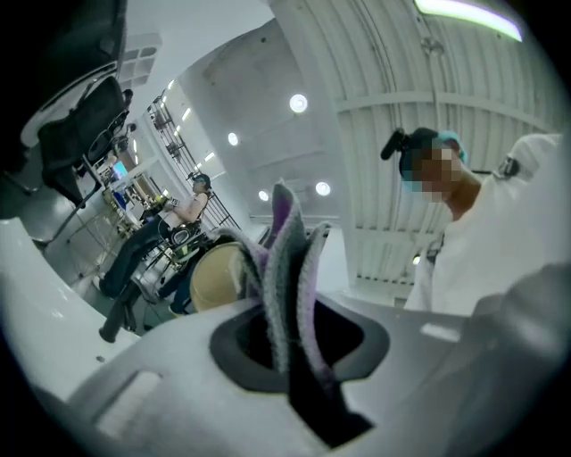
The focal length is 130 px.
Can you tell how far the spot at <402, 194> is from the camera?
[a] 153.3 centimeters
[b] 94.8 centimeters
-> a
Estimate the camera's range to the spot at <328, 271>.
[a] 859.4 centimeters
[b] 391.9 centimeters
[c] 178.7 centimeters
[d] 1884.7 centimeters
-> b
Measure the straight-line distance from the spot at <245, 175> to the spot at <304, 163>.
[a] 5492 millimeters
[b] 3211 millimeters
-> b
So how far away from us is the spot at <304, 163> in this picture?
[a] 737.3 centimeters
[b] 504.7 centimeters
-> b
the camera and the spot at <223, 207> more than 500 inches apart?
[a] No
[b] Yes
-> a
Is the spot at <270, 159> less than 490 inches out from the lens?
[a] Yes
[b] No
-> a
